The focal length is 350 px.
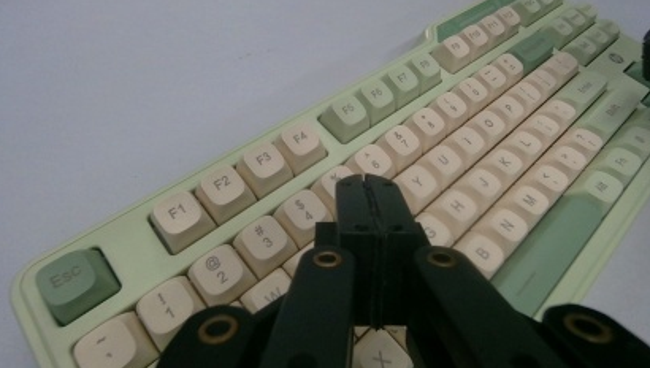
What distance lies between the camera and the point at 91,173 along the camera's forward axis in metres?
0.176

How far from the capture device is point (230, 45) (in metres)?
0.242

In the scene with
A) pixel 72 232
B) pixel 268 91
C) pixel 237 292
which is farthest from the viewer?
pixel 268 91

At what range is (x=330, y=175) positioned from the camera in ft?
0.464

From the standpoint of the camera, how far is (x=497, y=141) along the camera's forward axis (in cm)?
17.2

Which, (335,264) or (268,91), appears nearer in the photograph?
(335,264)

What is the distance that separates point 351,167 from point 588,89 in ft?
0.508

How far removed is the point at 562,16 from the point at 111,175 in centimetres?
29.5

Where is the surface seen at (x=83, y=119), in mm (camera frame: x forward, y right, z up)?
(196, -138, 37)

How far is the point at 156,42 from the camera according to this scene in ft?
0.782

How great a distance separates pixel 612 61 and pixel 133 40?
324 millimetres

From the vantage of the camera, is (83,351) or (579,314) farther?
(83,351)

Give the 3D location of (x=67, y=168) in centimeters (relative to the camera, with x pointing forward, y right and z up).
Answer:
(17.6, -13.3, 0.8)

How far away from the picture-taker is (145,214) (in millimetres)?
132

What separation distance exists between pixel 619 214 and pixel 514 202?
0.176ft

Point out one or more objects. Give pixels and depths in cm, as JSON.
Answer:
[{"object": "keyboard", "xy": [482, 137], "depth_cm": 16.9}]

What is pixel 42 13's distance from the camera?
24.8 centimetres

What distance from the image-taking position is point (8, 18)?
0.795 feet
